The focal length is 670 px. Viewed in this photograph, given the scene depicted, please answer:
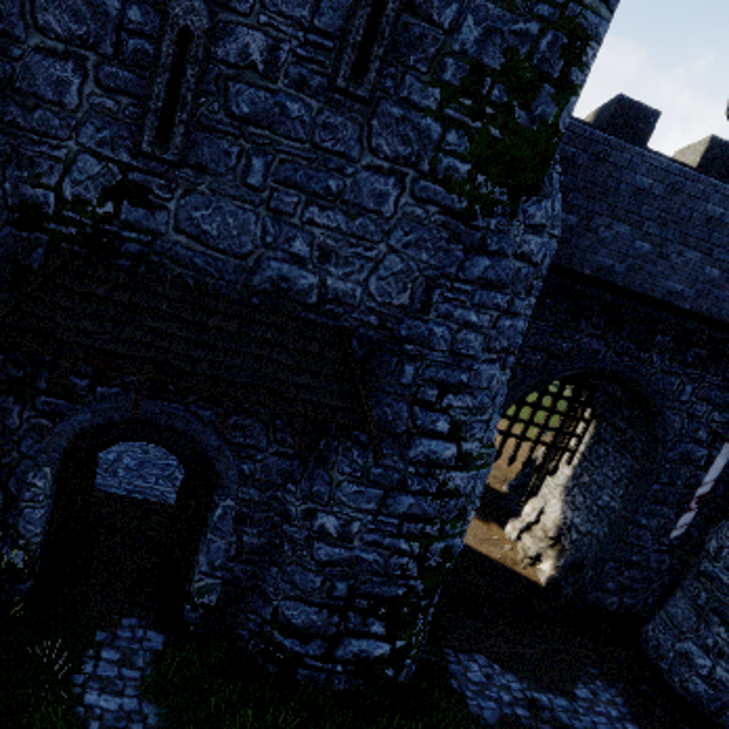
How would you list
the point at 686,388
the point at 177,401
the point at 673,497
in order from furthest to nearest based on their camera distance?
1. the point at 673,497
2. the point at 686,388
3. the point at 177,401

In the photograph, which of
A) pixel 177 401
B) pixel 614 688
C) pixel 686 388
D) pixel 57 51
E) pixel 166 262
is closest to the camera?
pixel 57 51

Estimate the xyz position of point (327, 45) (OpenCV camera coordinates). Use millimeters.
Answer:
(-543, -4365, 9665)

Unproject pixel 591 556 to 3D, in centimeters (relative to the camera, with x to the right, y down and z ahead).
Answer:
(629, 542, 1862)

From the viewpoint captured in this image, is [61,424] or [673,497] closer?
[61,424]

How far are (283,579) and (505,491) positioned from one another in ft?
49.6

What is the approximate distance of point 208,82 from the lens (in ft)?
31.2

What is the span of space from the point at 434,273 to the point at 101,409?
19.1ft

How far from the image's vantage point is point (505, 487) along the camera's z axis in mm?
25820

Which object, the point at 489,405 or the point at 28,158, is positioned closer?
the point at 28,158

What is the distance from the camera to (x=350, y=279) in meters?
10.8

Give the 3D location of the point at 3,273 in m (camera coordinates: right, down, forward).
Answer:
(-5.27, -1.29, 9.64)

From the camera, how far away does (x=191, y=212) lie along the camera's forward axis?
9997 mm

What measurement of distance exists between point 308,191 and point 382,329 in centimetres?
250

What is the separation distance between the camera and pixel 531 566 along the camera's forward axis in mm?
20576

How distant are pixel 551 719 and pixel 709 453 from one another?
27.1 feet

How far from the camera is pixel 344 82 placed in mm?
9770

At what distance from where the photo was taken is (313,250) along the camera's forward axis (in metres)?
10.6

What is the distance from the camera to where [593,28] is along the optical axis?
10354 millimetres

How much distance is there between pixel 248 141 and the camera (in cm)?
985

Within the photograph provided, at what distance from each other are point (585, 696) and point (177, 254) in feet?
42.2

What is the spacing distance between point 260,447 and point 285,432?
1.67 feet

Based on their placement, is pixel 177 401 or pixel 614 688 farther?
pixel 614 688
